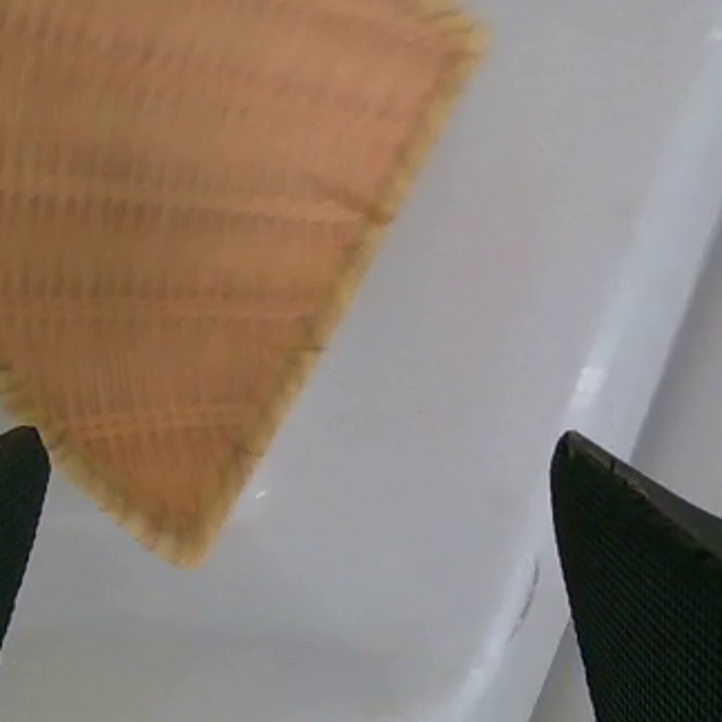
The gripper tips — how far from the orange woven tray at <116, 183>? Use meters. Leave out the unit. 0.154
